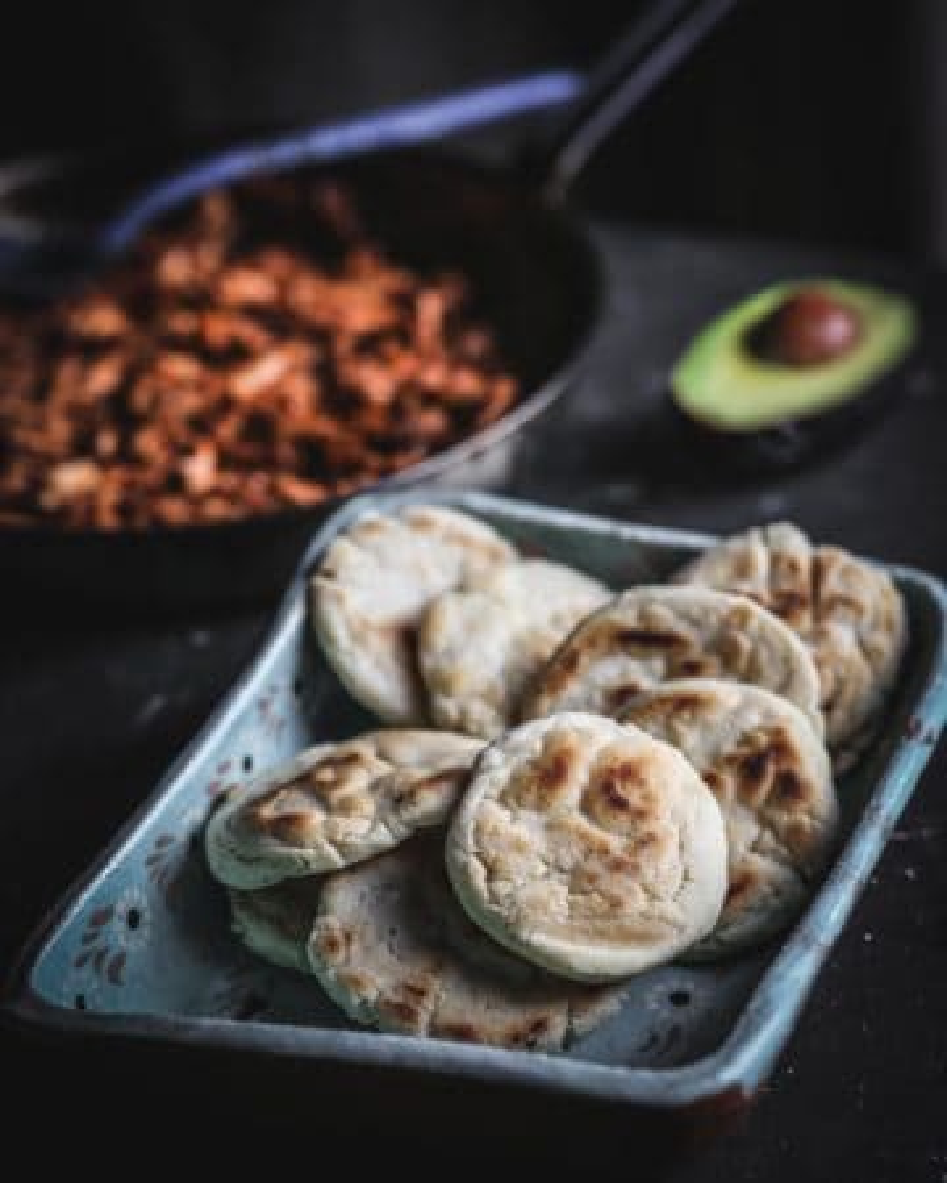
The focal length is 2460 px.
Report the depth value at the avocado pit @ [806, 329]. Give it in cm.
93.1 cm
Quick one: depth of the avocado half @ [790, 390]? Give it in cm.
92.9 cm
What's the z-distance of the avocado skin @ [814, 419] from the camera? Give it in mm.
913 mm
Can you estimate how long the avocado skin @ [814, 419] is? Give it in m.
0.097 m
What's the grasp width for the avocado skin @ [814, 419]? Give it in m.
0.065 m
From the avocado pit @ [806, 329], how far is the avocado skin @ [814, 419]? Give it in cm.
4.0 cm
